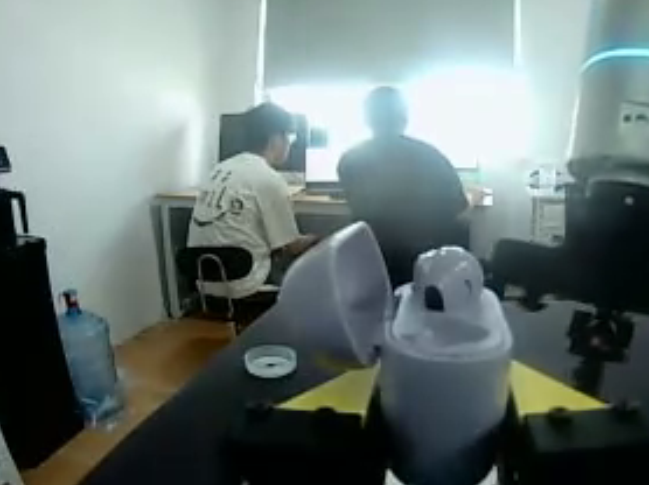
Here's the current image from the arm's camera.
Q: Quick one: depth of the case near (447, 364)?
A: 86 millimeters
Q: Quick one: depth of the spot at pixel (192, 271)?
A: 1890 millimeters
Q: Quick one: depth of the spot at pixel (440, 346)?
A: 88 millimeters
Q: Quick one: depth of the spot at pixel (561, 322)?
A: 623 millimeters
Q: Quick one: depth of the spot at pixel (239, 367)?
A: 563 millimeters
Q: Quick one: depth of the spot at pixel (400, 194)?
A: 1824 millimeters
